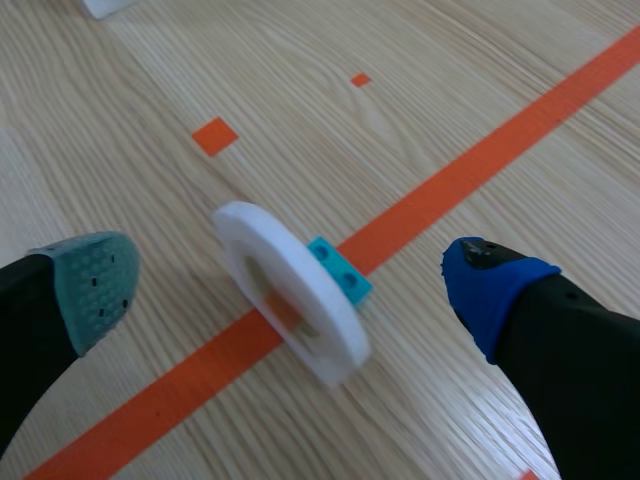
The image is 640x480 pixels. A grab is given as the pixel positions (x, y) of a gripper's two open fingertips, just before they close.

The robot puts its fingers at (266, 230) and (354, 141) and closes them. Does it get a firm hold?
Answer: No

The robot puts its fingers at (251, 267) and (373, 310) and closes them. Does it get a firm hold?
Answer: No

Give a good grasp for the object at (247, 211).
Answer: [[256, 293], [321, 236]]

